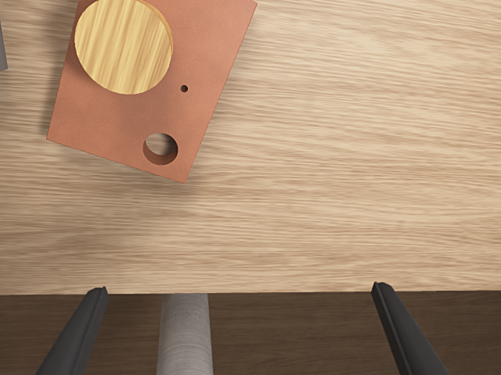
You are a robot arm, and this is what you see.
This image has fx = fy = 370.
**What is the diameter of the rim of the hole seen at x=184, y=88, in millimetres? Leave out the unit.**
5

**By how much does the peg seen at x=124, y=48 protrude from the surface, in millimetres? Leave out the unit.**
37

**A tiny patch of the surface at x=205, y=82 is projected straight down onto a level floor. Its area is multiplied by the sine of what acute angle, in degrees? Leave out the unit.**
90

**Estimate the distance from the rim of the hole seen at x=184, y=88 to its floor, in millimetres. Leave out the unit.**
7

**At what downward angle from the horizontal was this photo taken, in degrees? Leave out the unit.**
62

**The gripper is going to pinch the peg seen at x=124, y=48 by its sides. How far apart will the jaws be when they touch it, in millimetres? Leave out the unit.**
47

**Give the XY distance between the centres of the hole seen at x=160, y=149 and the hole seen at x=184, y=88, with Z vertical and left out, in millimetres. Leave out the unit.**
45

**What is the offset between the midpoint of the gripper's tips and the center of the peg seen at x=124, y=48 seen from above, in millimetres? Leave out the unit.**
90

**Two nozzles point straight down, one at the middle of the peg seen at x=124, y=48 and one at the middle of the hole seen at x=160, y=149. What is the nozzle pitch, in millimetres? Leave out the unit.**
70

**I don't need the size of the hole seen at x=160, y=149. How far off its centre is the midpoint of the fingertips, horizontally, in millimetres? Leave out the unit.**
39

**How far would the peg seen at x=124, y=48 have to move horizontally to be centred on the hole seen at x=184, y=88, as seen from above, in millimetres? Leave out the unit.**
40

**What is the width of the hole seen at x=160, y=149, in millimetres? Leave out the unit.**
24

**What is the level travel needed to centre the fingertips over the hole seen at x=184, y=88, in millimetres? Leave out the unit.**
52

